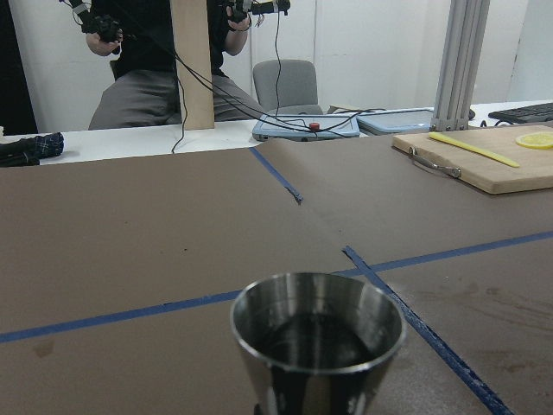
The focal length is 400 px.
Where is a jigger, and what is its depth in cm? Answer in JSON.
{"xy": [320, 337], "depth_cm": 17.7}
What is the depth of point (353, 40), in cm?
264.6
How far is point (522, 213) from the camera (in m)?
0.450
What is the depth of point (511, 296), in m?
0.313
